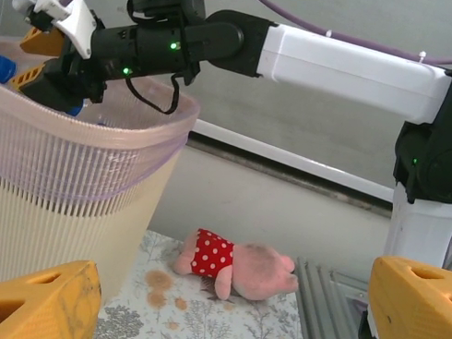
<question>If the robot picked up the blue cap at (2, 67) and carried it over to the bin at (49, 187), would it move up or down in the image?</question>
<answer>down</answer>
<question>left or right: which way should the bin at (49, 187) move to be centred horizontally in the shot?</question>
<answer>right</answer>
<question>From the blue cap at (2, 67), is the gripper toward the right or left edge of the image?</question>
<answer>right</answer>
